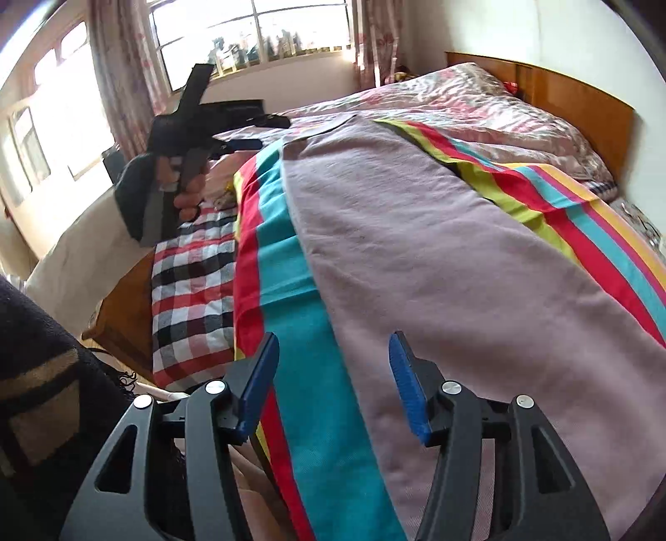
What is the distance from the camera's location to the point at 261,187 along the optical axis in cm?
39.1

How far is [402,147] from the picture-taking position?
31.8 centimetres

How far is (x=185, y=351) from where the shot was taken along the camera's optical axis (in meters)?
0.41

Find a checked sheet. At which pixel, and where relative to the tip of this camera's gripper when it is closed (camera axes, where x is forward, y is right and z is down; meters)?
[192,300], offset (0.355, -0.306, 0.014)

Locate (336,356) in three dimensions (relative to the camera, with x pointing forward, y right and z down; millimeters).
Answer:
(179, 1, 58)

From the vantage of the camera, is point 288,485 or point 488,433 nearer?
point 488,433

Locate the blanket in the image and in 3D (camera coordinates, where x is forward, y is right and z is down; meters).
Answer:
(287, 291), at (0.227, -0.042, 0.013)

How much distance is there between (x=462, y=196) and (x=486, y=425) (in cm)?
24.0

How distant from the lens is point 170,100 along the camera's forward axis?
52.18 inches

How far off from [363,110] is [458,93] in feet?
2.06

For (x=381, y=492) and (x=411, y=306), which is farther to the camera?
(x=411, y=306)

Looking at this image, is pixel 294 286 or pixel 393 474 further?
pixel 294 286

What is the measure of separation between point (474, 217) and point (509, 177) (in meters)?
0.17

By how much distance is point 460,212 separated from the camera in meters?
0.23

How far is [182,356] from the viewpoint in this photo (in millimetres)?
406

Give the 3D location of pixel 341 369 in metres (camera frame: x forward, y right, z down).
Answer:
(0.171, 0.004, 0.065)

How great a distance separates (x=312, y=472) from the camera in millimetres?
126

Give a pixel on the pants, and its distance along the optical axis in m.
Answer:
(437,258), 0.197 m

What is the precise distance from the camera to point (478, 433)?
55 millimetres

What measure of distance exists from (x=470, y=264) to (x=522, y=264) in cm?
4.8
